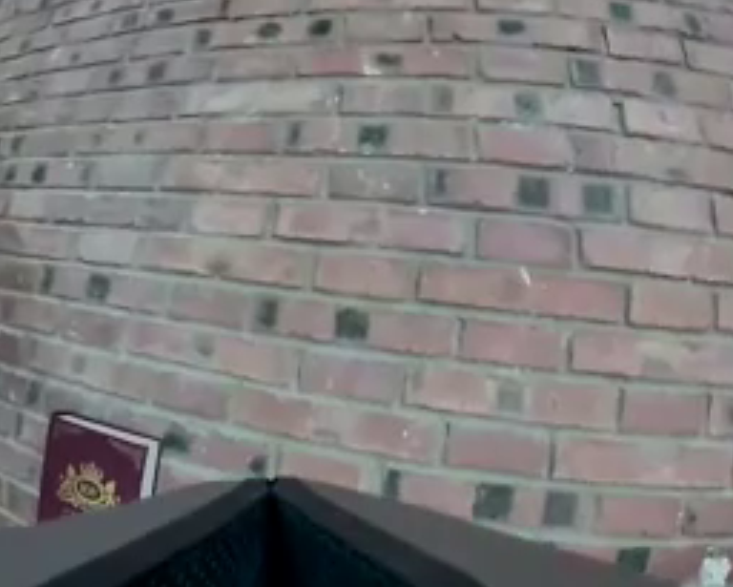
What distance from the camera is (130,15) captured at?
590mm

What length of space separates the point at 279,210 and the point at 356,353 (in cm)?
19.8

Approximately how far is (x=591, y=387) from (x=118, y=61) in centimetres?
81.7

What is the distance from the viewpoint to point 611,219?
48.6 centimetres

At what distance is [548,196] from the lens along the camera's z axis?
49.5 centimetres

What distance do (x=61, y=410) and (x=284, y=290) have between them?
370 millimetres

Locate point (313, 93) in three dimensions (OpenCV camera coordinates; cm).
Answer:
(-6.3, -26.6, 53.6)

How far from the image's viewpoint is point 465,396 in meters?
0.47

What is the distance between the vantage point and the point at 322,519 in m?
0.09

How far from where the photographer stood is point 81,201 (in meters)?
0.55

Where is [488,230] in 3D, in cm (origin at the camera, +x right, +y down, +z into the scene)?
(14.0, -7.0, 49.5)

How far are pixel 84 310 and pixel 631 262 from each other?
70.0 centimetres

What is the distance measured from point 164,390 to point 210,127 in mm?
363

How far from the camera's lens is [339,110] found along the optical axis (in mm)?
532

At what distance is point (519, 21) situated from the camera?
0.53m

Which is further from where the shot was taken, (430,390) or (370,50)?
(370,50)

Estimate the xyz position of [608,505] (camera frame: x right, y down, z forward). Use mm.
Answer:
(273, 231, 443)

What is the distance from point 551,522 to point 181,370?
463 millimetres

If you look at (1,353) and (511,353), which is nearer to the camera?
(511,353)

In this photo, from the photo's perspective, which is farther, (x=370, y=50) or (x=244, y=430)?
(x=370, y=50)

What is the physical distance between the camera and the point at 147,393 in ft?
1.64
